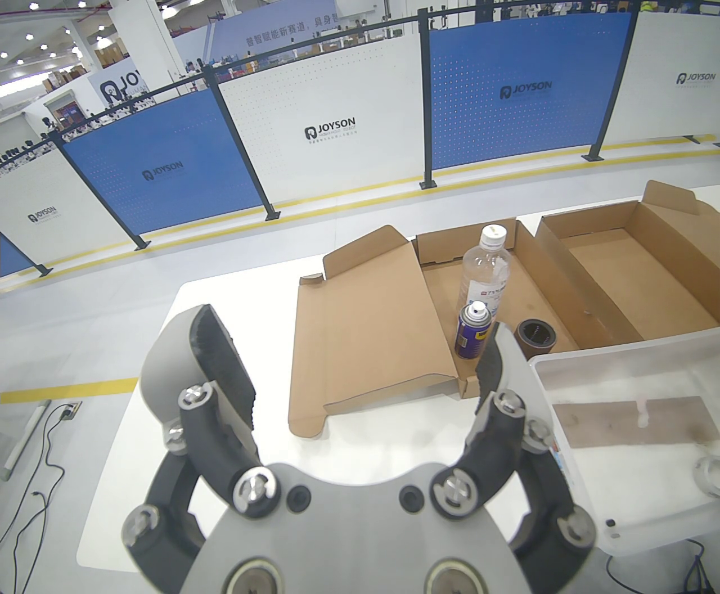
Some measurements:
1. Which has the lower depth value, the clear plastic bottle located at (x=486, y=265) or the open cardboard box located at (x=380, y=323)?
The clear plastic bottle
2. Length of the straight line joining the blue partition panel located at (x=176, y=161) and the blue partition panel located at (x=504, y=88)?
About 269.9 cm
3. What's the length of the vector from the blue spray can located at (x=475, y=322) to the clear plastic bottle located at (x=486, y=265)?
About 7.9 cm
